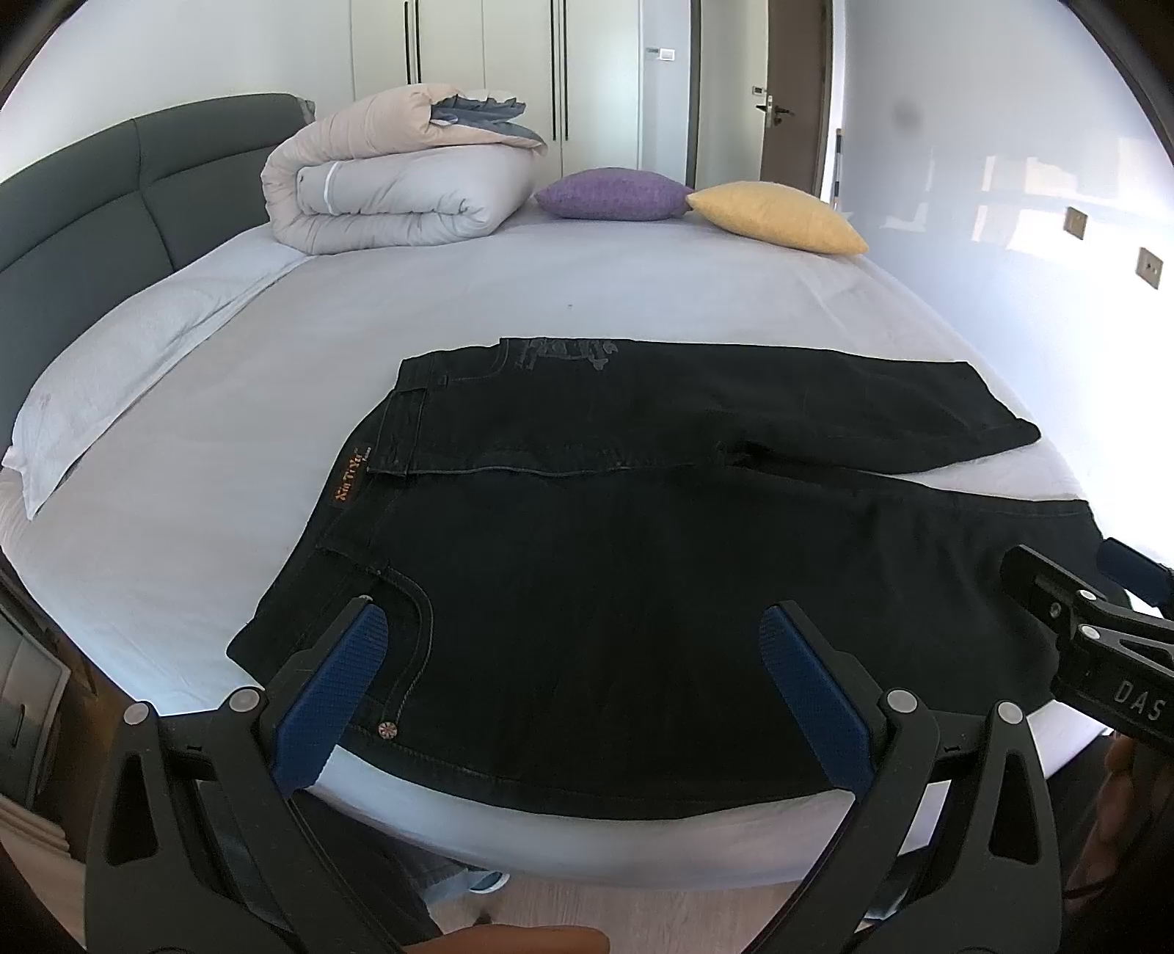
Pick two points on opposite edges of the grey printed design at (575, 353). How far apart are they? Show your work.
True size ≈ 8.5 cm
Endpoints: (522, 353), (608, 354)
Size in pixels = √((608 - 522)² + (354 - 353)²) = 86 px
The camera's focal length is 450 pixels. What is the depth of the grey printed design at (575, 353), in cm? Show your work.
Distance = focal length · true size / size in pixels = 450 · 8.5 / 86 = 44.5 cm
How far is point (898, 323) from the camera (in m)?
0.554
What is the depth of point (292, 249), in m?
1.080
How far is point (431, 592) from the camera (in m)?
0.244
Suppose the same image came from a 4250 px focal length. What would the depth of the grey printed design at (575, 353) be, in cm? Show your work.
Distance = focal length · true size / size in pixels = 4250 · 8.5 / 86 = 420.1 cm
